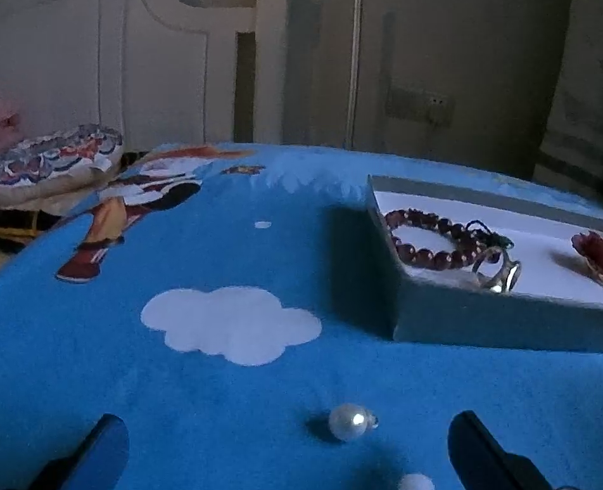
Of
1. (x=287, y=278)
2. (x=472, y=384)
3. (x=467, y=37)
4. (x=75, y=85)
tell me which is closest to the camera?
(x=472, y=384)

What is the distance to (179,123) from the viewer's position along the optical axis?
99.7cm

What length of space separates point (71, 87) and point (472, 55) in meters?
1.110

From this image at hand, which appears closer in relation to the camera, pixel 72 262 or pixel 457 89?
pixel 72 262

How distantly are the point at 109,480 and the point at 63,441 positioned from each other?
47 millimetres

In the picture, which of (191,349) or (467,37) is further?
(467,37)

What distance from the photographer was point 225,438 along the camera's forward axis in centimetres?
12.4

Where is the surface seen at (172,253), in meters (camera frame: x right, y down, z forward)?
(-0.084, 0.004, 0.248)

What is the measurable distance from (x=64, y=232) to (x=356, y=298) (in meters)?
0.231

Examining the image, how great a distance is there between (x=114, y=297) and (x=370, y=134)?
2.975 ft

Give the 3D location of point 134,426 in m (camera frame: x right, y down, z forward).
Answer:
(-0.062, 0.066, 0.124)

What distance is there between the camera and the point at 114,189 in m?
0.356

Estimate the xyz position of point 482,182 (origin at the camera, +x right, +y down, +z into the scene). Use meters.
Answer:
(0.242, -0.091, 0.484)

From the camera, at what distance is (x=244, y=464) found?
115 mm

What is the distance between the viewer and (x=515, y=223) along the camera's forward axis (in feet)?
1.050

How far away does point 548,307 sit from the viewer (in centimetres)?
16.3

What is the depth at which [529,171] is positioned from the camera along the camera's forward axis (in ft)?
3.224

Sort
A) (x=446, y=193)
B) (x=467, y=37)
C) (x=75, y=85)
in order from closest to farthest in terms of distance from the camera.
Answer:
(x=446, y=193), (x=467, y=37), (x=75, y=85)

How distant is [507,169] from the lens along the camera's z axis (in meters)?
0.991

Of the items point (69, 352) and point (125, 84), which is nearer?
point (69, 352)

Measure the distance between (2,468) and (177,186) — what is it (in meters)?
0.309

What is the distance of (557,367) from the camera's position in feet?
0.536

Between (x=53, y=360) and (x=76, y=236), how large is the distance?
0.473 ft
